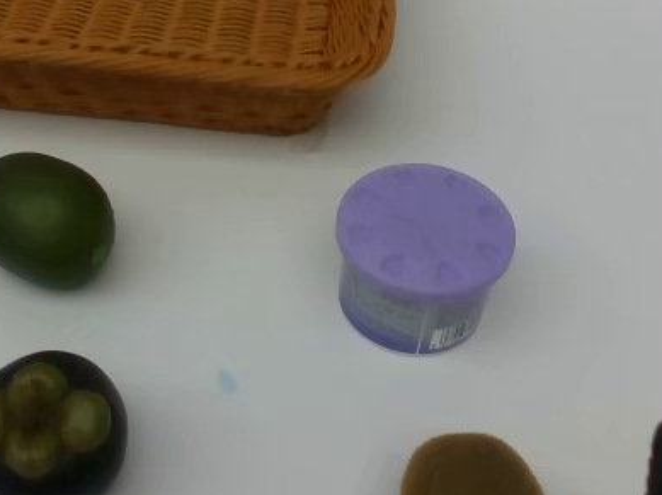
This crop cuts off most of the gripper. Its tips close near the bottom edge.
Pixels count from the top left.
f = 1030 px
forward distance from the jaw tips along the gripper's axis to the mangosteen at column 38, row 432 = 22 centimetres
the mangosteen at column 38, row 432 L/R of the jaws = left
